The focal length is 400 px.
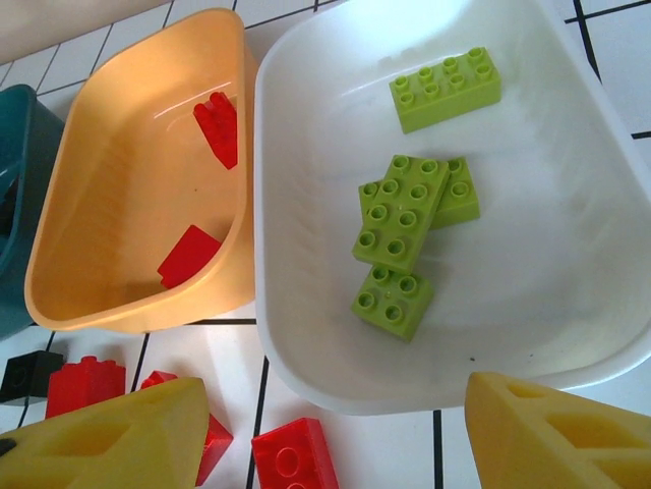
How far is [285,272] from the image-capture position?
207 mm

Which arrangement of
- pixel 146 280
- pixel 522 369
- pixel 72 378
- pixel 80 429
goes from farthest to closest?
pixel 146 280 → pixel 72 378 → pixel 522 369 → pixel 80 429

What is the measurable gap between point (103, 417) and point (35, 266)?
237mm

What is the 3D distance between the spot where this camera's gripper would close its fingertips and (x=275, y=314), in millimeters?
94

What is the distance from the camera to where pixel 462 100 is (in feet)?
0.82

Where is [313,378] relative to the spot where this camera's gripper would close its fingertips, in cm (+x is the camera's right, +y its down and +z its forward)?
(-0.7, 2.1, 7.8)

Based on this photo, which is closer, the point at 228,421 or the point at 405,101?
the point at 228,421

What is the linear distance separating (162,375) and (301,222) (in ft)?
0.42

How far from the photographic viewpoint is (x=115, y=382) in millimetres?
266

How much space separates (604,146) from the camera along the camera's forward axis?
0.16 metres

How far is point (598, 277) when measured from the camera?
0.616ft

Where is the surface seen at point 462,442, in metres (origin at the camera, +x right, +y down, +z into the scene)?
(0.065, 0.091, 0.188)

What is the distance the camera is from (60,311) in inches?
9.86

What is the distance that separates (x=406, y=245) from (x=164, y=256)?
193 mm

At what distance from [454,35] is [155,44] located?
0.24 m

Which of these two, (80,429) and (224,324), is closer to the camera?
(80,429)

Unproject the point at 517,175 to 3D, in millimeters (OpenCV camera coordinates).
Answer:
(110, -42, 229)

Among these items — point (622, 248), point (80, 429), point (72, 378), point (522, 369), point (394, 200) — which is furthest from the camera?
point (72, 378)

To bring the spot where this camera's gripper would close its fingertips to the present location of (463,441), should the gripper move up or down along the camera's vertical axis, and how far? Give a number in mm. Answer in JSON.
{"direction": "down", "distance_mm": 56}

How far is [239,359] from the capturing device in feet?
0.82

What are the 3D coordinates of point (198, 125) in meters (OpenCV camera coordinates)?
(-0.112, -0.109, 0.355)

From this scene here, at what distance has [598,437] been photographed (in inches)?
2.72

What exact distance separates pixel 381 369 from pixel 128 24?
53.1cm

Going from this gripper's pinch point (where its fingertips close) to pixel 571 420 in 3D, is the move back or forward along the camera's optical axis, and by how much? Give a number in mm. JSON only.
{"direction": "back", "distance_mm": 24}

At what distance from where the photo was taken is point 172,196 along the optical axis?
330mm

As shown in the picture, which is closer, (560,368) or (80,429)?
(80,429)
